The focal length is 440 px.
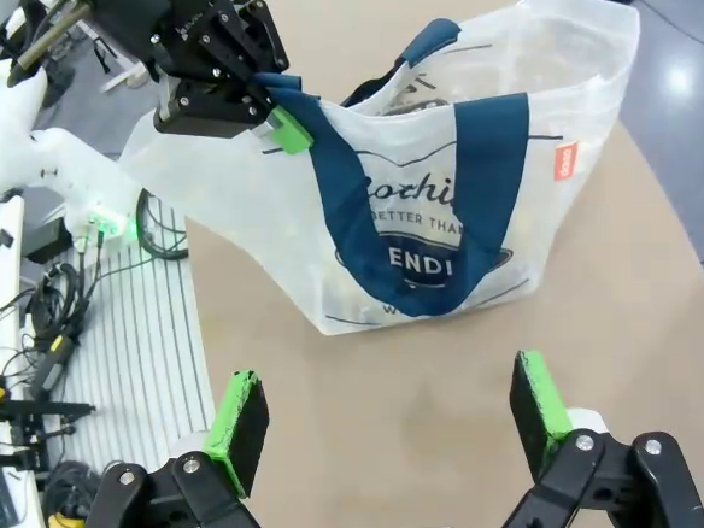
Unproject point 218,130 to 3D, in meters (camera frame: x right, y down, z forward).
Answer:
(-0.079, -0.079, 0.242)

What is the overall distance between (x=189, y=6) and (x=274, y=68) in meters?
0.074

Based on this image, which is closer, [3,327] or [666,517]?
[666,517]

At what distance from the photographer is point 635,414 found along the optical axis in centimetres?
35.8

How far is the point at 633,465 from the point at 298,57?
649 millimetres

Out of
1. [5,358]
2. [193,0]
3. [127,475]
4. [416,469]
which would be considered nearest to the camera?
[127,475]

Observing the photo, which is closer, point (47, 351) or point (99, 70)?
point (47, 351)

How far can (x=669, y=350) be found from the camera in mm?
366

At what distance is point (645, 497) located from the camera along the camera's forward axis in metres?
0.070

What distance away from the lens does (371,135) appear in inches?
9.60

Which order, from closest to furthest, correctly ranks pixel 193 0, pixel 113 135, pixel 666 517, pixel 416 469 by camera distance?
pixel 666 517
pixel 193 0
pixel 416 469
pixel 113 135

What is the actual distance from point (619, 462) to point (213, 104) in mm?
241

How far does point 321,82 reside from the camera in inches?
22.62

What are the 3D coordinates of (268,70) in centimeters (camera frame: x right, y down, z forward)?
(-5.1, -12.0, 24.9)

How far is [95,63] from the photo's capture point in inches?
54.23

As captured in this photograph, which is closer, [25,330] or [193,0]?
[193,0]

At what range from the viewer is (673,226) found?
0.389 m

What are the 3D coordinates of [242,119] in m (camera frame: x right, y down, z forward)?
(-0.064, -0.085, 0.242)

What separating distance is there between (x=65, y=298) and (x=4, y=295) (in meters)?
0.152

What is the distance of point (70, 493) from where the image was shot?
2.066ft

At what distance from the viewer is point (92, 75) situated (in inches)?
53.31

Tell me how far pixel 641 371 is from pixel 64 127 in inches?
69.21

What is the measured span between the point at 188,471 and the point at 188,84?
7.80 inches
